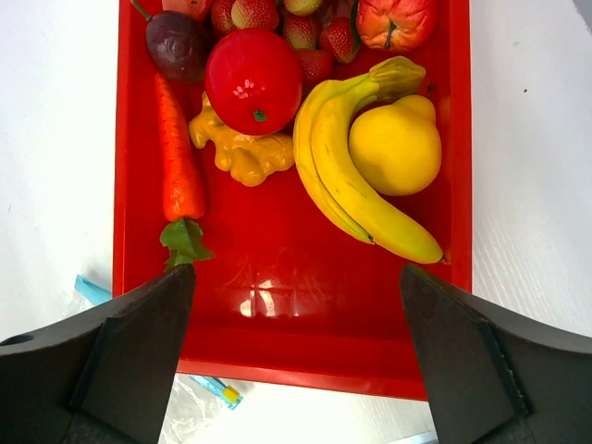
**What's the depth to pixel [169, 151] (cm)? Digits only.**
34.1

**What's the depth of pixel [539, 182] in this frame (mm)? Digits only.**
305

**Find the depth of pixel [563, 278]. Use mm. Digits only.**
298

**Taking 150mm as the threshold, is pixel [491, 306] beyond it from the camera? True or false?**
False.

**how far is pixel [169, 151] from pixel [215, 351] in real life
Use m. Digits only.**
0.188

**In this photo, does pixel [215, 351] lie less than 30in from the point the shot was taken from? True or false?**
True.

